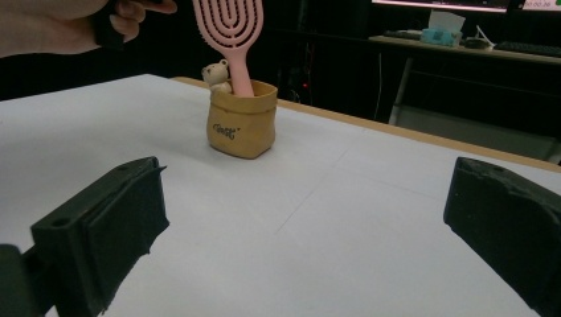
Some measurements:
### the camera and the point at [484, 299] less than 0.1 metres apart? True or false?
False.

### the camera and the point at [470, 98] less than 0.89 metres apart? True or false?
False.

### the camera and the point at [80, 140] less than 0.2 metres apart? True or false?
False.

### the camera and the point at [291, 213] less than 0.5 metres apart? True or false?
True.

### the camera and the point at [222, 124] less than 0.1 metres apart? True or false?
False.

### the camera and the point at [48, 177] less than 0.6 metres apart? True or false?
True.

